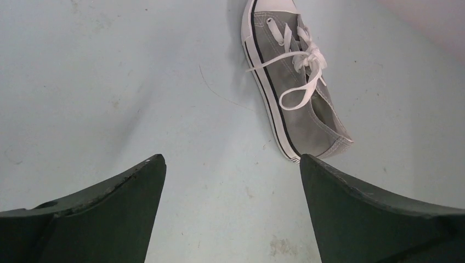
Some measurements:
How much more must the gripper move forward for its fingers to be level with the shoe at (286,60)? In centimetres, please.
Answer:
16.4 centimetres
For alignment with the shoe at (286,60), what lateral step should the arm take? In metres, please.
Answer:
Right 0.066 metres
